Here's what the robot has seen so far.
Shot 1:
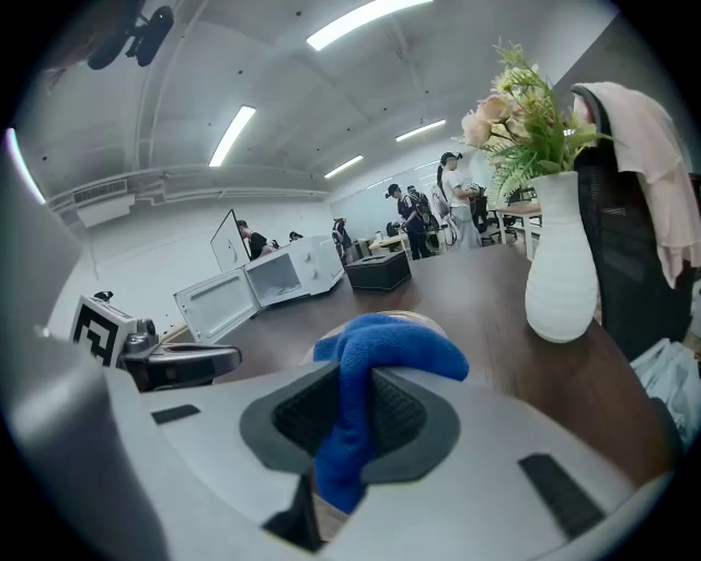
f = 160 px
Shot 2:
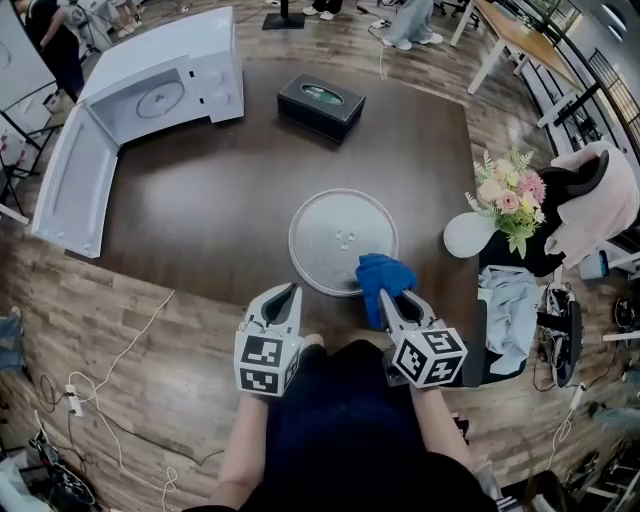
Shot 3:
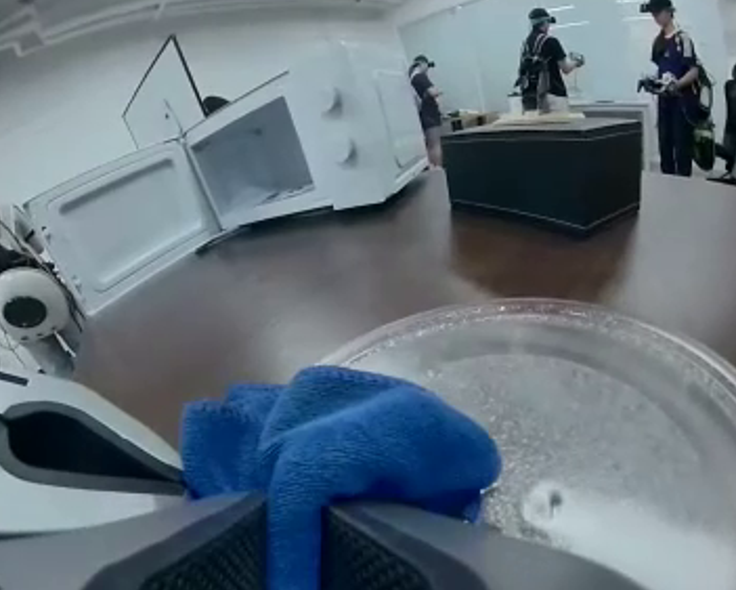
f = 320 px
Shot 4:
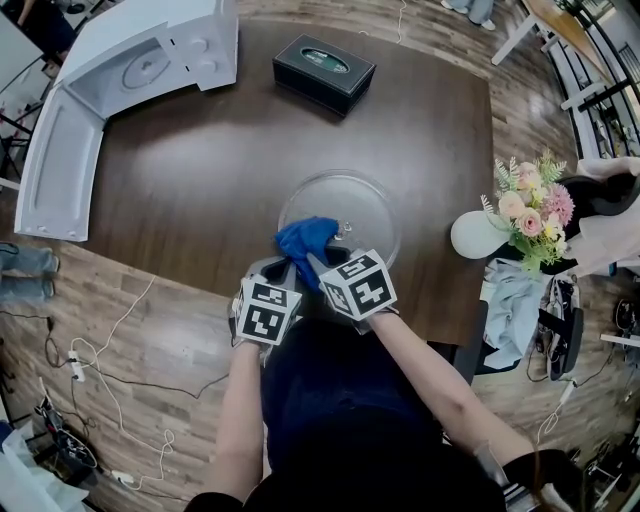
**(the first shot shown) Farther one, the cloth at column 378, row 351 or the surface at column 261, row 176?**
surface at column 261, row 176

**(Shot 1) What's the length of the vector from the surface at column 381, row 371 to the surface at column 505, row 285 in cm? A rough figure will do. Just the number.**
39

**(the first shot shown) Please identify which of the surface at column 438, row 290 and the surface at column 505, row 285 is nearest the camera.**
surface at column 505, row 285

